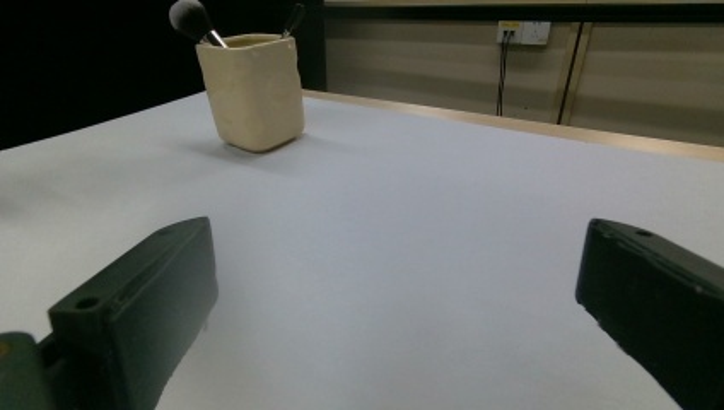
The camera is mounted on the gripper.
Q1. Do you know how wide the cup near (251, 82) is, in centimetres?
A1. about 9.5 cm

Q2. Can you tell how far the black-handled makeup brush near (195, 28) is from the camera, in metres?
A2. about 0.365 m

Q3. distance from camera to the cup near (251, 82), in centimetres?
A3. about 35.8 cm

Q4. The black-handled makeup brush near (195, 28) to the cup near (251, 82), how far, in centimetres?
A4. about 8.1 cm

